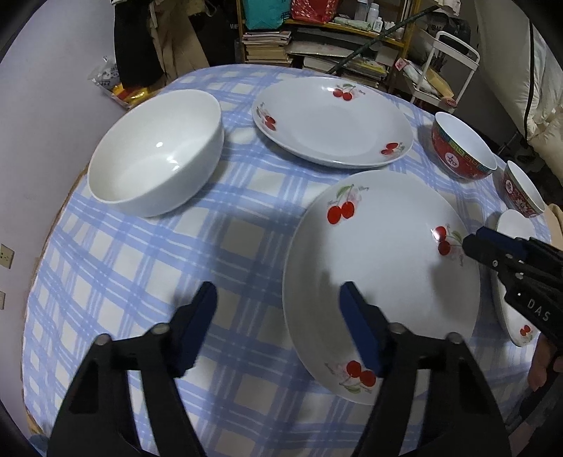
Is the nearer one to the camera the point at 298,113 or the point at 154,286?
the point at 154,286

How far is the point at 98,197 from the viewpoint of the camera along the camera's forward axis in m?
0.125

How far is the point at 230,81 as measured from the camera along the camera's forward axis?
288mm

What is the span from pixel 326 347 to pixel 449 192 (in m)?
0.229

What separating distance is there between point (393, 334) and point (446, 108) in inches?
35.83

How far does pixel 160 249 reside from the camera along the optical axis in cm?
16.9

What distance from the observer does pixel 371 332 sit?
73 mm

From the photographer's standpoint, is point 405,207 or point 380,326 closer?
point 380,326

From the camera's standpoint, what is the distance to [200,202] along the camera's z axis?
7.35 inches

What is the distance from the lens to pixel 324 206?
160 millimetres

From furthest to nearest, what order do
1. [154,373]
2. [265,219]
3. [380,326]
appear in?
1. [265,219]
2. [380,326]
3. [154,373]

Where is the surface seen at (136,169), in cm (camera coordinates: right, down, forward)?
(-15.5, -6.5, 19.5)

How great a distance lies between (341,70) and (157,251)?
1.008 meters

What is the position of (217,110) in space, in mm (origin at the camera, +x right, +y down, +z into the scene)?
(-50, -97, 155)

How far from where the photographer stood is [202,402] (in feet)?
0.402

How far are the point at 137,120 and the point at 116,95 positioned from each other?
33.29 inches

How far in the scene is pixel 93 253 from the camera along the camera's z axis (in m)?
0.168

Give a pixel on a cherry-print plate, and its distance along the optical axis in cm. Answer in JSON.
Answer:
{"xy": [380, 274], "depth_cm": 16.3}
